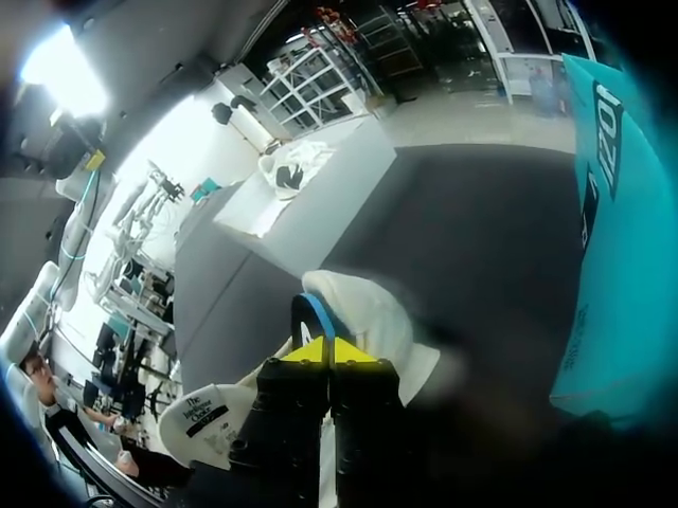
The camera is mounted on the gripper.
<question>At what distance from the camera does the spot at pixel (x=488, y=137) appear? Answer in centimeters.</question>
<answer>139.1cm.</answer>
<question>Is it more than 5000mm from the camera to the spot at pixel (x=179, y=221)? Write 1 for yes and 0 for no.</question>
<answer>0</answer>
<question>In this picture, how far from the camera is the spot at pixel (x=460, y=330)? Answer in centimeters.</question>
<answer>16.3cm, roughly.</answer>
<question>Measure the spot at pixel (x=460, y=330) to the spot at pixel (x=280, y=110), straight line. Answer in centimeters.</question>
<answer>It comes to 542.3cm.</answer>
